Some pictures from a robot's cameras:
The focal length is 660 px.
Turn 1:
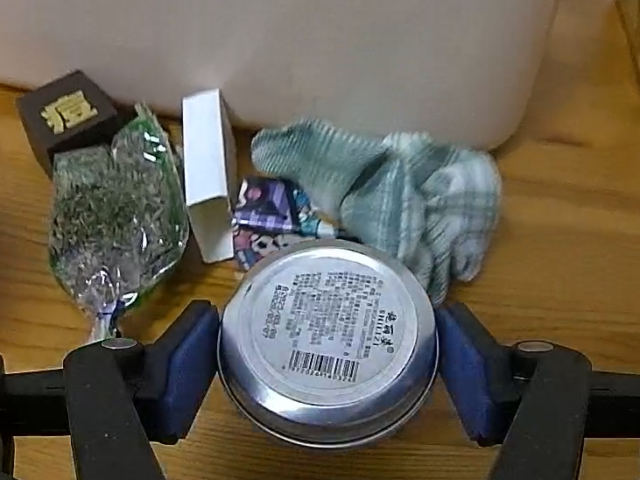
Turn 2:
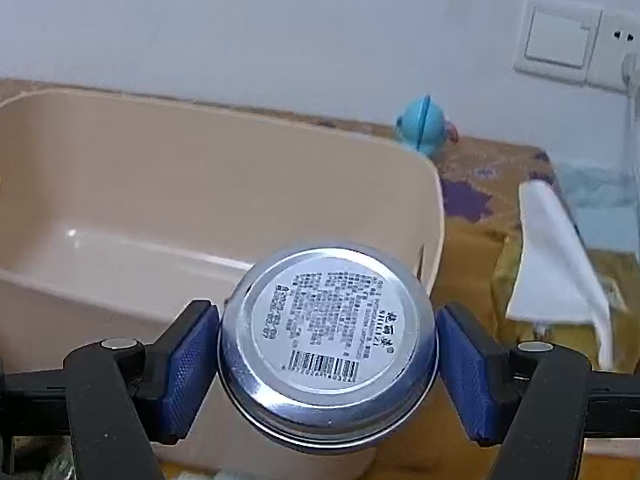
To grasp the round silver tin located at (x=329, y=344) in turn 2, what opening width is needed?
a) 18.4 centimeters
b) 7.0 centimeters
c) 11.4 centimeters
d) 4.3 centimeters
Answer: d
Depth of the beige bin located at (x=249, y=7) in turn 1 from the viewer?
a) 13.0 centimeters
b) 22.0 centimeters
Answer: b
